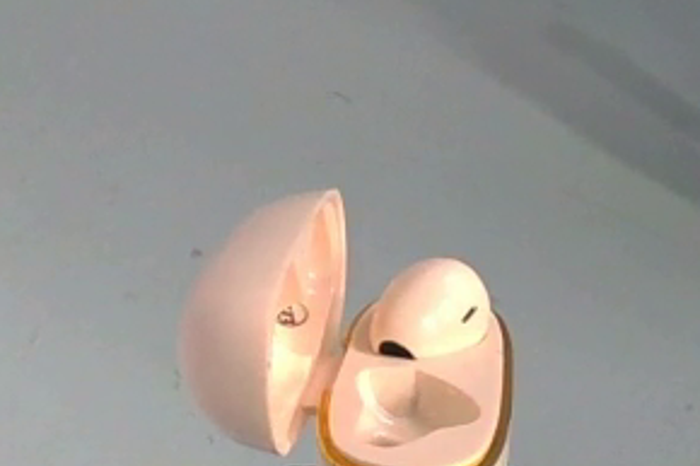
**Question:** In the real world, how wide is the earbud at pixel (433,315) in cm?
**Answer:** The breadth of the earbud at pixel (433,315) is about 1.6 centimetres.

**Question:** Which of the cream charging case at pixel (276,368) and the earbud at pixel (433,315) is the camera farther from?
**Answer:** Of the two, the cream charging case at pixel (276,368) and the earbud at pixel (433,315), the farther is the earbud.

